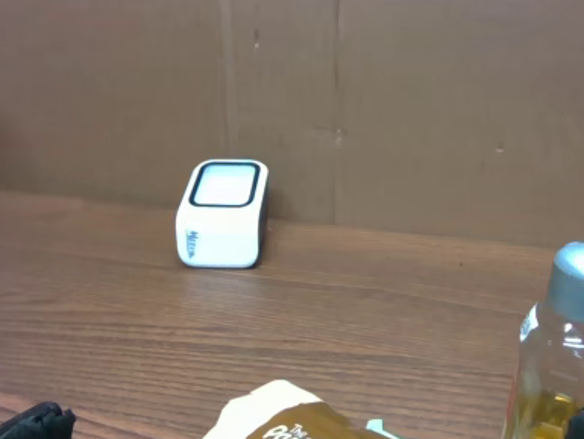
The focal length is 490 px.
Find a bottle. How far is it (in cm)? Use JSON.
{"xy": [572, 328], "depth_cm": 20.9}
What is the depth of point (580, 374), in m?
0.210
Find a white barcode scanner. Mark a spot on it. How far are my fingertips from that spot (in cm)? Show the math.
Where the fingertips would meet: at (329, 430), depth ≈ 9.5 cm
White barcode scanner: at (222, 213), depth ≈ 52.4 cm
Forward = object depth - fingertip depth = 52.4 - 9.5 = 42.9 cm
Right of the fingertips ≈ -11.5 cm
Down from the fingertips ≈ -7.3 cm
Distance = √(forward² + right² + down²) = √(42.9² + (-11.5)² + (-7.3)²) = 45.0 cm
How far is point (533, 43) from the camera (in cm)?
51.2
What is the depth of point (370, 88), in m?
0.576
